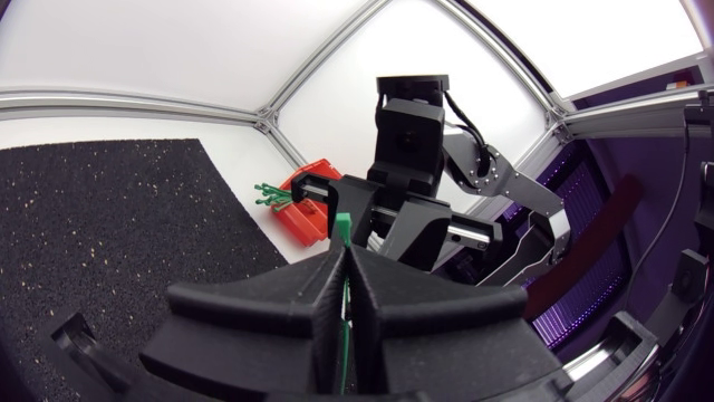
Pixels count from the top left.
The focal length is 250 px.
larger camera distance pixel (169,197) or pixel (174,96): pixel (174,96)
pixel (285,144) / pixel (174,96) distance: 42 centimetres
distance from pixel (519,214) to pixel (156,230): 283 centimetres
